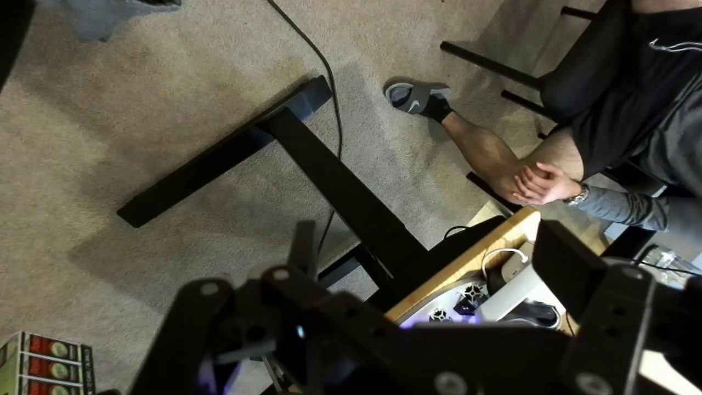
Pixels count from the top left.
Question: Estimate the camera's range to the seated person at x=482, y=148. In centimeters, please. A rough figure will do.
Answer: That's 125 cm.

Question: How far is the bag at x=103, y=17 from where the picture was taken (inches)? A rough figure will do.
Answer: It's 16 in away.

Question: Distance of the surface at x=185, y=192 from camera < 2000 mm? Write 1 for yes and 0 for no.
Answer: 1

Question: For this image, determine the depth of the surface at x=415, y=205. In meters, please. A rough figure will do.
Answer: 1.80 m.

